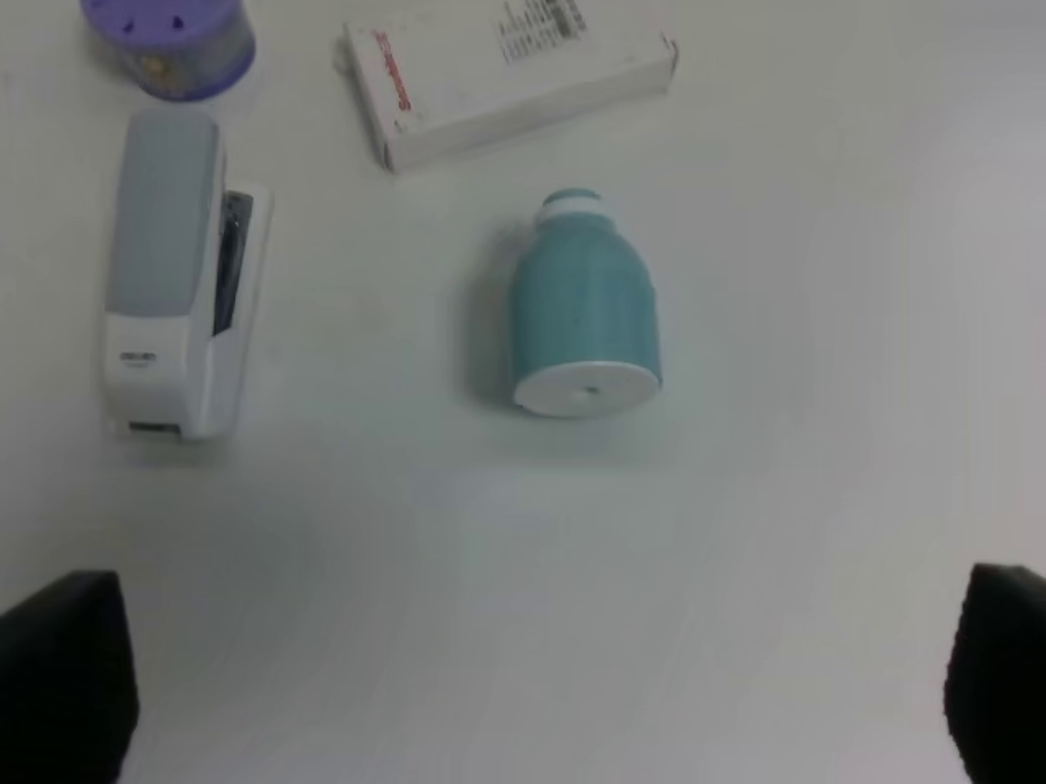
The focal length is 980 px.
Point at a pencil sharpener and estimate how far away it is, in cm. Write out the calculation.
Pixel: (582, 320)
Edges: (575, 189), (589, 417)
Size in pixels = sqrt((589 - 575)^2 + (417 - 189)^2) = 228 px
Real size ≈ 9.4 cm
Depth = focal length * real size / size in pixels = 980 * 9.4 / 228 = 40.4 cm
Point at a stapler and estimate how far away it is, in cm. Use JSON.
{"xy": [167, 270], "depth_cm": 40.2}
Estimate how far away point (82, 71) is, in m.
0.520
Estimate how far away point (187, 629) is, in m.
0.417
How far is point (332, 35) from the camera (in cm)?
52.4
